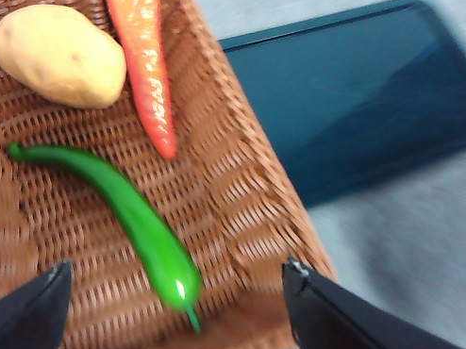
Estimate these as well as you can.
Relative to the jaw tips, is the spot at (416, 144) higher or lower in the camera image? higher
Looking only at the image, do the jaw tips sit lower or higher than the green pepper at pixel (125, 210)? lower
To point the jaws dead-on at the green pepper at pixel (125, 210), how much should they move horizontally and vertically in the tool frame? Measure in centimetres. 3.4 centimetres to the left / 4.0 centimetres down
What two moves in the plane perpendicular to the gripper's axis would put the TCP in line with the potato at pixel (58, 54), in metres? 0.080 metres to the left / 0.055 metres up
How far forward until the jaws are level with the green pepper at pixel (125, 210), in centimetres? 14.0 centimetres
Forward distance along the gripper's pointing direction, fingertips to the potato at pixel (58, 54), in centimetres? 18.4 centimetres
